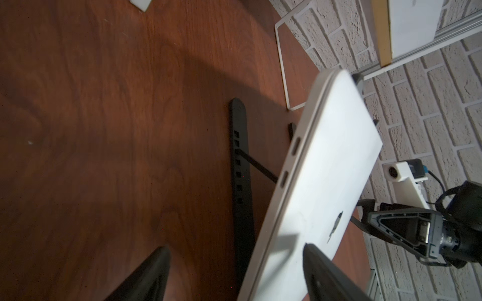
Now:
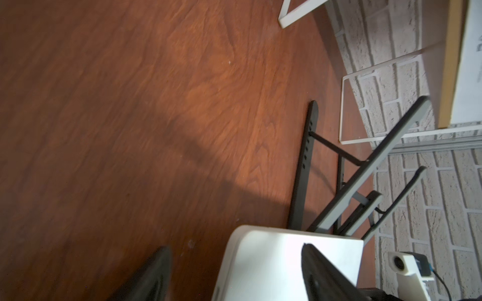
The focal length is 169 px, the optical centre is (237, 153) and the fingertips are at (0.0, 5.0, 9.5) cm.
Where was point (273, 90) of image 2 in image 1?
[157, 119]
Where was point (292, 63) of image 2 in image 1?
[184, 55]
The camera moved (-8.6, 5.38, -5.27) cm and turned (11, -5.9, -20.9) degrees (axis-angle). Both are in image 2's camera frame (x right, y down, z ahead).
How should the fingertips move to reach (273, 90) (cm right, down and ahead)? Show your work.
Match in image 1: (157, 119)
Lens distortion: small
Corrected for the turn = (157, 119) rotated by (-11, 5.9, 20.9) degrees = (190, 131)
Disparity in x = 190 - 273 = -83 px
Pixels from centre = 190 - 237 = -47 px
Depth = (focal length * move right - pixels from centre * move ahead) / disparity = (169 * (-8.6) - (-47) * (-5.27)) / (-83) = (-1453.4 - 247.69) / (-83) = -1701.09 / (-83) = 20.5 cm
Right of the camera ≈ 4.3 cm
Down from the camera ≈ -7.3 cm
From the fingertips = (right, down, depth) - fingertips = (4.3, -7.3, 20.5) - (0.0, 5.0, 9.5) = (4.3, -12.3, 11.0) cm
Between the fingers? no
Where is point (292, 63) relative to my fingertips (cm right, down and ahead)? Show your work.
Match in image 1: (184, 55)
Lens distortion: small
Corrected for the turn = (184, 55) rotated by (-11, 5.9, 20.9) degrees = (235, 87)
Disparity in x = 235 - 292 = -57 px
Pixels from centre = 235 - 237 = -2 px
Depth = (focal length * move right - pixels from centre * move ahead) / disparity = (169 * (-8.6) - (-2) * (-5.27)) / (-57) = (-1453.4 - 10.54) / (-57) = -1463.94 / (-57) = 25.7 cm
Right of the camera ≈ 8.3 cm
Down from the camera ≈ -13.0 cm
From the fingertips = (right, down, depth) - fingertips = (8.3, -13.0, 25.7) - (0.0, 5.0, 9.5) = (8.3, -18.0, 16.2) cm
Between the fingers? no
